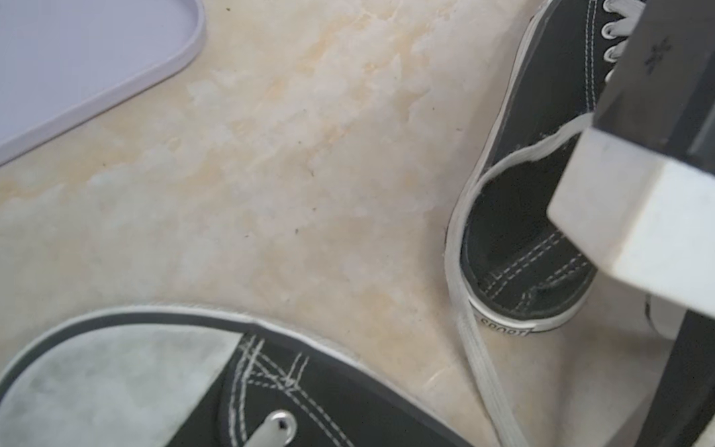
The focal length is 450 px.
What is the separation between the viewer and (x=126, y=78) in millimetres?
216

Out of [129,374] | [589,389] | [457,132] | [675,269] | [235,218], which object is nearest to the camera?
[675,269]

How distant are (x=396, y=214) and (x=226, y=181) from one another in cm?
7.4

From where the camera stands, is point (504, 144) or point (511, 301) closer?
point (511, 301)

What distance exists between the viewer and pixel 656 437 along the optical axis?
11.4cm

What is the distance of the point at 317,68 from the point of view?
0.237 metres

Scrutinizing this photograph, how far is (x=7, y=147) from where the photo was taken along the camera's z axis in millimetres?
197

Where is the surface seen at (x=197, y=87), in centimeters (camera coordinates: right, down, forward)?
(-7.2, -5.9, 22.7)

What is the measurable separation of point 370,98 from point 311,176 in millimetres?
53

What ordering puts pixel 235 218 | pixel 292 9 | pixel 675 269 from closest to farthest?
pixel 675 269 < pixel 235 218 < pixel 292 9

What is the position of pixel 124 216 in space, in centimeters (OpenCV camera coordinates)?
(-9.0, -0.2, 19.4)

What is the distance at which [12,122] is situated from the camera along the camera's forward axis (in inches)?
8.20

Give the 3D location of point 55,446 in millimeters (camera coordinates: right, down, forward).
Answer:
(-79, 56, 129)

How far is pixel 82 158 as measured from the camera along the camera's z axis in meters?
0.205

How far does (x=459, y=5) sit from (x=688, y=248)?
0.240m

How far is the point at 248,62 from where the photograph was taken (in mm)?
236

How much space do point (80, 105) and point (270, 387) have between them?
0.476 ft

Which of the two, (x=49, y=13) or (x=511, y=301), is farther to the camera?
(x=49, y=13)

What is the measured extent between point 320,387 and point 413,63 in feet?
0.558

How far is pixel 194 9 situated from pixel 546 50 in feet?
0.569

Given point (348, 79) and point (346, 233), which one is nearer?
point (346, 233)

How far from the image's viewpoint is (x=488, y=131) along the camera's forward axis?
0.224m

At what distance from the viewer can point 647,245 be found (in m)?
0.062
